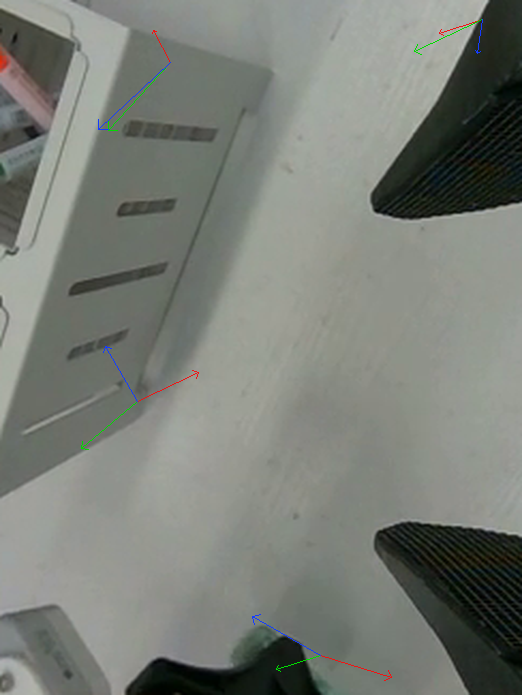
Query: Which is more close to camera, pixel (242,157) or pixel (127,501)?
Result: pixel (242,157)
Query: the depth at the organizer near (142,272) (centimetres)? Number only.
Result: 35.5
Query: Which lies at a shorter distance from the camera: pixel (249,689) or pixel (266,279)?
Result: pixel (249,689)
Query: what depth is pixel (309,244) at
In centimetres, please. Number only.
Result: 39.0
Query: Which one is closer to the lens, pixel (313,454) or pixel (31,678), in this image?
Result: pixel (31,678)
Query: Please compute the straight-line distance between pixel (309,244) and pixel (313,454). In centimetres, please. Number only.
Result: 10.2
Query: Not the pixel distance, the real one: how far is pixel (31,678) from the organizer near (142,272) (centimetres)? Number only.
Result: 16.8
